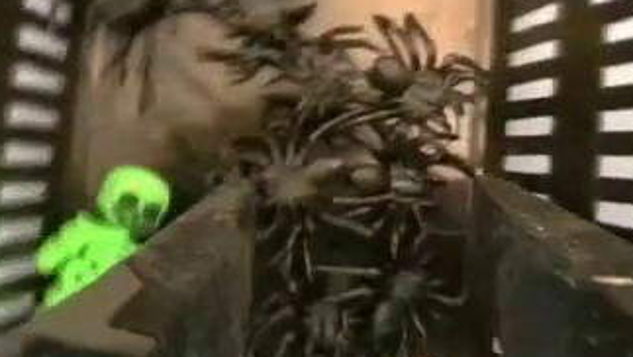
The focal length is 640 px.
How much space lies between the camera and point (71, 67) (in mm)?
129

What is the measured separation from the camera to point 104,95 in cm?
13.3

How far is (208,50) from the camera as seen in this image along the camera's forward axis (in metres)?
0.134

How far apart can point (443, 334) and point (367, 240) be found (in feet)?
0.082

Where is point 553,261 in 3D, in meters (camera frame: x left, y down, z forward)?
(-0.029, 0.010, 0.080)

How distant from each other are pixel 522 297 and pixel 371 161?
2.04 inches

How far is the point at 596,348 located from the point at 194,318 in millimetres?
44

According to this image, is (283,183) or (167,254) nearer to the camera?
(167,254)

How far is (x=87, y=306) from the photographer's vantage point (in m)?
0.066

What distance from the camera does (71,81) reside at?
0.130 m

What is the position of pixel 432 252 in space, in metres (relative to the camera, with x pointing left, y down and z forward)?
(-0.024, 0.015, 0.136)

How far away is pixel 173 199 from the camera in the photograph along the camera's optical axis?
0.437 feet

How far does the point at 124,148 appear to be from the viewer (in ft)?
0.437

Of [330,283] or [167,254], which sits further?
[330,283]

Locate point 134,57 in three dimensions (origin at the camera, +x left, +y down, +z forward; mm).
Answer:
(39, -26, 133)

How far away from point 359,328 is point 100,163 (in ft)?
0.209

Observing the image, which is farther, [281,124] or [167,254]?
[281,124]

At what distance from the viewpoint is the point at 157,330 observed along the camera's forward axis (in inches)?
2.44

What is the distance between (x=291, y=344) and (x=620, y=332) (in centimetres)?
7.9

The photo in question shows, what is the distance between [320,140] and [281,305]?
0.114ft

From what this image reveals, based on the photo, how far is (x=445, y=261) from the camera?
0.136 meters
